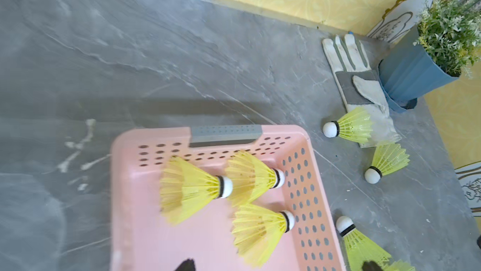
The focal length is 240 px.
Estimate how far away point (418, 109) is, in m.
0.621
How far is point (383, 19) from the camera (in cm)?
62.3
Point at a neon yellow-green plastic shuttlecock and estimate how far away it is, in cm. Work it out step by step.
Pixel: (259, 224)
Edges: (238, 253), (270, 210)
Span in the image = √((270 − 238)² + (253 − 210)²) = 54 px
Physical span ≈ 6.5 cm
Distance from the camera = focal length × physical span / span in the image = 240 × 6.5 / 54 = 28.9 cm
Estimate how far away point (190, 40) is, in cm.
37.2
